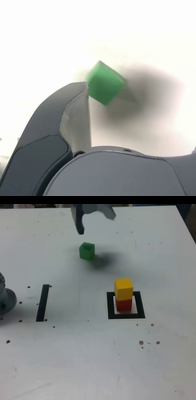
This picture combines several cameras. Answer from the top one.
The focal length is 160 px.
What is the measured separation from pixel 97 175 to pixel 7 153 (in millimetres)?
330

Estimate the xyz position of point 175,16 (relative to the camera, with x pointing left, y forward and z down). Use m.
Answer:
(-0.096, 0.204, -0.101)

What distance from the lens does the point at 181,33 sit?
213mm

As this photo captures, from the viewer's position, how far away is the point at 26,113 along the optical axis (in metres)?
0.27

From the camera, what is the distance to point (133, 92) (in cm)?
24.9

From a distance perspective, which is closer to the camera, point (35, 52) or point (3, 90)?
point (35, 52)

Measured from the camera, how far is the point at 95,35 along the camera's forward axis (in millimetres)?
215

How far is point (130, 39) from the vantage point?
217mm

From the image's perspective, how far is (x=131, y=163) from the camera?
5.7 cm

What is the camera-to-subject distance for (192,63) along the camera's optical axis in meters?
0.23

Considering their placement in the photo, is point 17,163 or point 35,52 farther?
point 35,52

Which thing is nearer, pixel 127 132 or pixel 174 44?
pixel 174 44

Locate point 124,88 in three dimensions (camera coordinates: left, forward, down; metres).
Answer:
(-0.040, 0.247, -0.015)

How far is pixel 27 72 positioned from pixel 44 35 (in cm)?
6.4

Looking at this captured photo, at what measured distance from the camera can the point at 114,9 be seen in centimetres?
20.1

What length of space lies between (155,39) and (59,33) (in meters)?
0.13

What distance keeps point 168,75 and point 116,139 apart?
138 mm

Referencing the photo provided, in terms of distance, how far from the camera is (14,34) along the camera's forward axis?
21.5cm

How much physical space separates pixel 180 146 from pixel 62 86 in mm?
231

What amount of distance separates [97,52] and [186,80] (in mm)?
135

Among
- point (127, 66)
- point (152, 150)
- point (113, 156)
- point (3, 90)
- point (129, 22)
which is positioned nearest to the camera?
point (113, 156)

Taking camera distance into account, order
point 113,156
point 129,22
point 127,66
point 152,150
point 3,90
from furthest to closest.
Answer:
point 152,150, point 3,90, point 127,66, point 129,22, point 113,156

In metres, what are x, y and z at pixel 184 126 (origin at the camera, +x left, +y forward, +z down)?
(-0.143, 0.273, 0.047)
